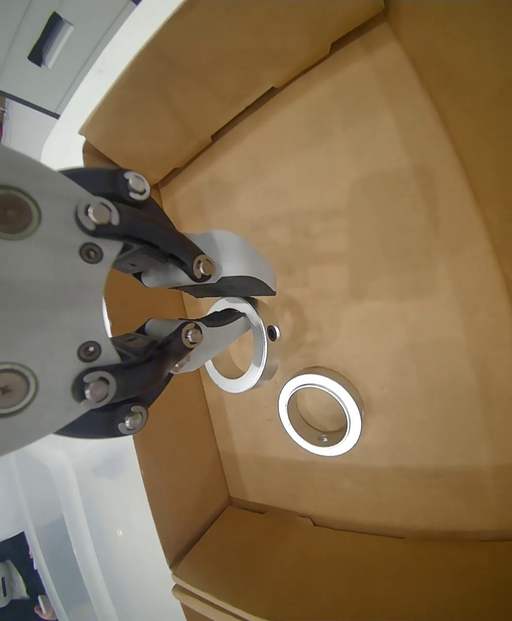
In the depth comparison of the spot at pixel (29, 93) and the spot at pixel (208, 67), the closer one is the spot at pixel (208, 67).
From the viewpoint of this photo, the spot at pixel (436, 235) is 11.2cm away.
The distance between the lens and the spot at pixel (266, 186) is 15.7cm.
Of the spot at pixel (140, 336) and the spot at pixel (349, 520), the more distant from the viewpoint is the spot at pixel (349, 520).
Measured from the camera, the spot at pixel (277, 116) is 15.0cm away.
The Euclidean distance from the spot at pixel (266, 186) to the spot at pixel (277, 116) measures 4.7cm.
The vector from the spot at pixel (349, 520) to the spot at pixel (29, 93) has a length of 95.3cm.
